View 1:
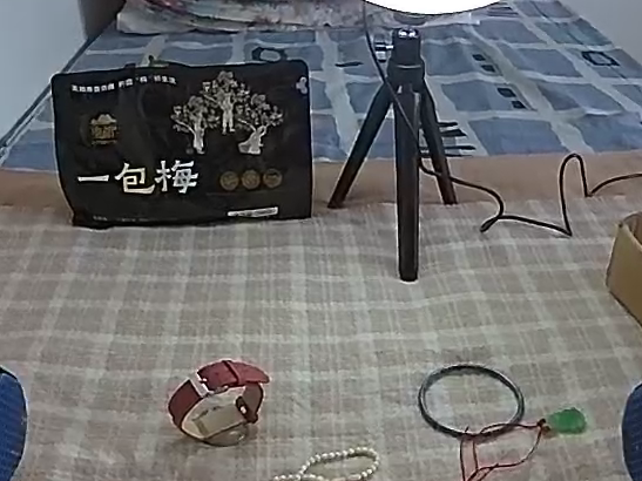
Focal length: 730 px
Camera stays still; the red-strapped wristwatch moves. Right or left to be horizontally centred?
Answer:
right
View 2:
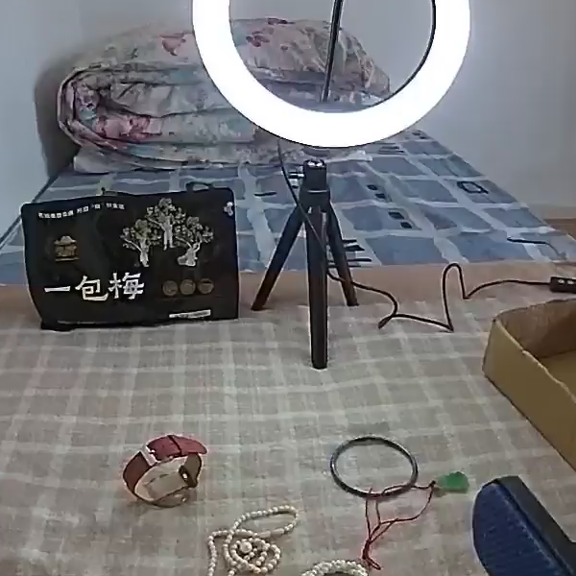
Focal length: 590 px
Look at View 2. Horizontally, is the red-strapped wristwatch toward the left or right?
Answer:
left
